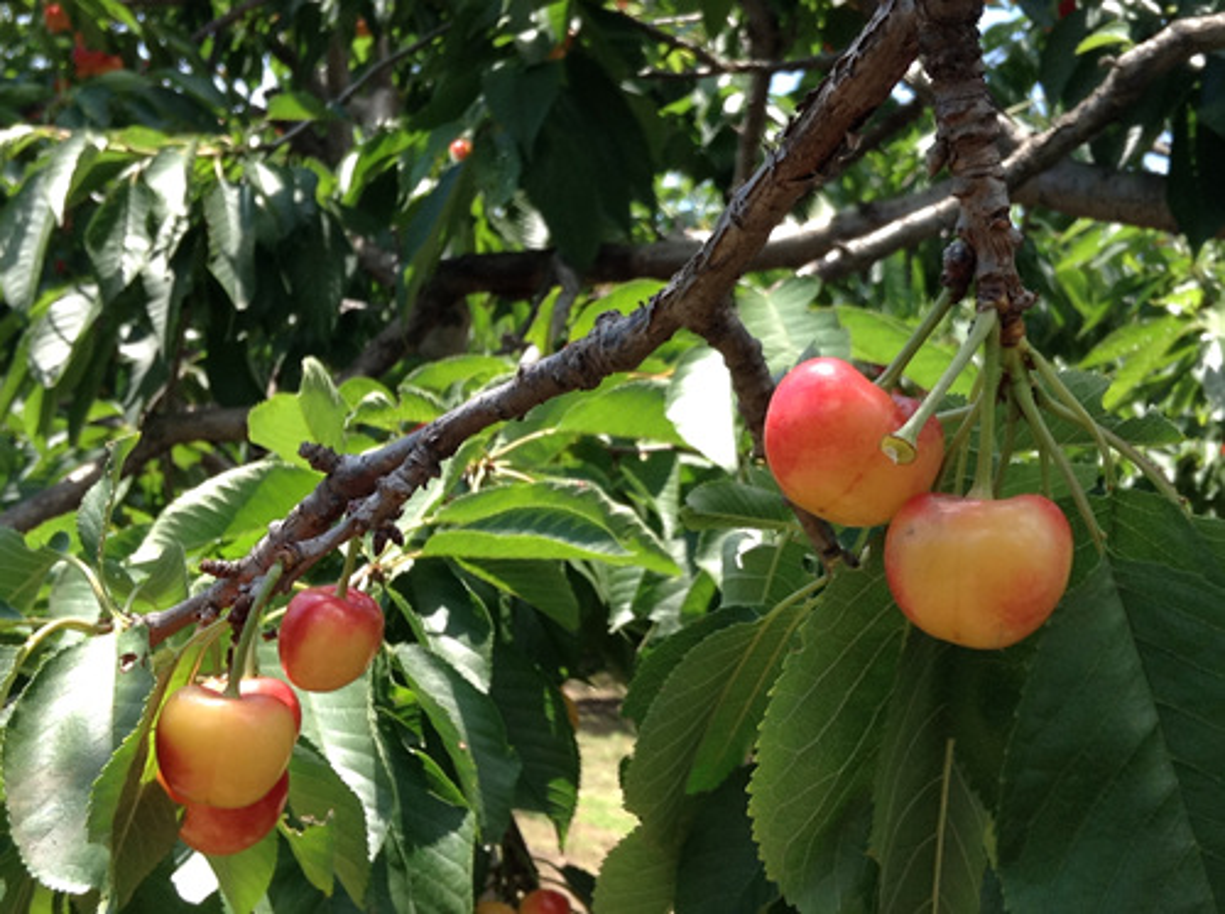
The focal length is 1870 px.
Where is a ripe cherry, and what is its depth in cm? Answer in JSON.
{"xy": [978, 567], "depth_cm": 23.9}
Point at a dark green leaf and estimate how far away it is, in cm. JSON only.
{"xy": [826, 746], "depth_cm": 27.9}
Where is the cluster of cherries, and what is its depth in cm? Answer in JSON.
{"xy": [927, 530], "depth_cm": 24.3}
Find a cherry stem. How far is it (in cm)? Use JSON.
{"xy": [1049, 442], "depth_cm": 24.4}
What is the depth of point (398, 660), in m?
0.410
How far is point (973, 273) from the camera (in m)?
0.250
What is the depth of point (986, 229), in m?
0.242
